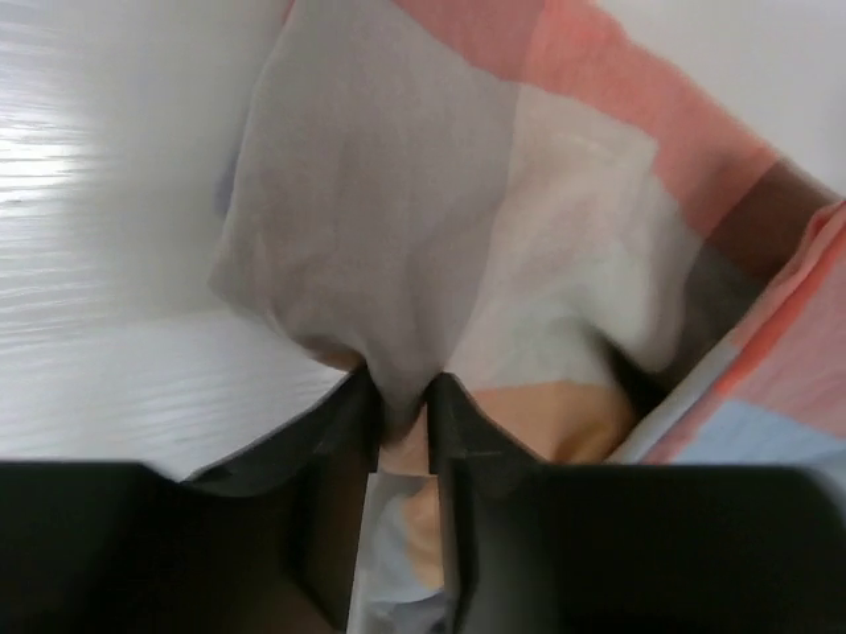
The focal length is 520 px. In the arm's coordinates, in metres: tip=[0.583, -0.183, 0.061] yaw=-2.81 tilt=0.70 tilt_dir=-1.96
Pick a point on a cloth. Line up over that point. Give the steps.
Cloth: pixel (489, 192)
Spot straight below the gripper: (402, 379)
Gap right in the image ≈ 0.040 m
Gap up in the image ≈ 0.049 m
Image right, in the arm's axes = (cos(yaw), sin(yaw)) = (cos(-2.81), sin(-2.81)) = (-0.946, -0.326)
Image up, in the arm's axes = (-sin(yaw), cos(yaw)) = (0.326, -0.946)
Move = gap right · image right + gap up · image up = 0.040 · (-0.946, -0.326) + 0.049 · (0.326, -0.946) = (-0.022, -0.059) m
Goal = tip + move = (0.583, -0.183) + (-0.022, -0.059) = (0.561, -0.242) m
Distance to move = √((-0.022)² + (-0.059)²) = 0.063 m
Already lined up (within 0.02 m)? 0.063 ≥ 0.02, so no
